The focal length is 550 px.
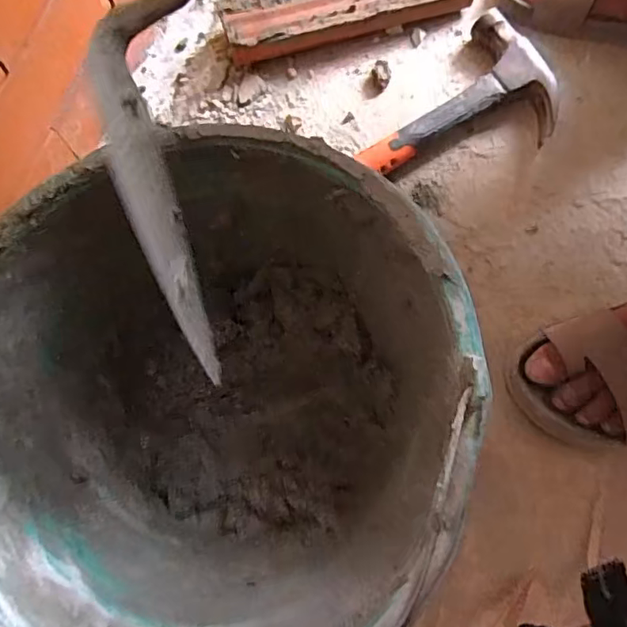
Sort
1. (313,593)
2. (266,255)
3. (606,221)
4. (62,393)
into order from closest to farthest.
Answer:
(313,593), (62,393), (266,255), (606,221)

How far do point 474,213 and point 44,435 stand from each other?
0.363 meters

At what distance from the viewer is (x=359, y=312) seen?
36.0 centimetres

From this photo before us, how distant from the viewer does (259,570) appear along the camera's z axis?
0.333 metres

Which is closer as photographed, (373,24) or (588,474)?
(588,474)

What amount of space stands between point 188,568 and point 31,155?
32.5 centimetres

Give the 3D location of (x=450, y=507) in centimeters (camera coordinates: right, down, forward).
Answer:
(6.1, 8.5, 24.4)

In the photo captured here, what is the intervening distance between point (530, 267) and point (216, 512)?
314 mm

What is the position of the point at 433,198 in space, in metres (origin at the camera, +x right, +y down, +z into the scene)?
(0.104, -0.100, 0.473)

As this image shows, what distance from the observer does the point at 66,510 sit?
318mm

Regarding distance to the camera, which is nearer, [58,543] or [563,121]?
[58,543]

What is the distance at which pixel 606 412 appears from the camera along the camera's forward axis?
401 millimetres

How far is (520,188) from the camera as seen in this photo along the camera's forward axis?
0.473 metres

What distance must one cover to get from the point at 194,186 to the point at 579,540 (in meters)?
0.375

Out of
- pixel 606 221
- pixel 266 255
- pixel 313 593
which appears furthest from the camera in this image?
pixel 606 221

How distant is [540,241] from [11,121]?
420mm

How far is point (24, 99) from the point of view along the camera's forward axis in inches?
15.72

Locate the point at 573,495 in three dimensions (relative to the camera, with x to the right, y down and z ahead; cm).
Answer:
(19.8, 13.9, 41.9)

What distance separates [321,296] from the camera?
376mm

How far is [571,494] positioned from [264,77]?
434mm

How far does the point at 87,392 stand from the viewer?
0.366 metres

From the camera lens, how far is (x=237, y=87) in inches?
19.51

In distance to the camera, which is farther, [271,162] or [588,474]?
[588,474]
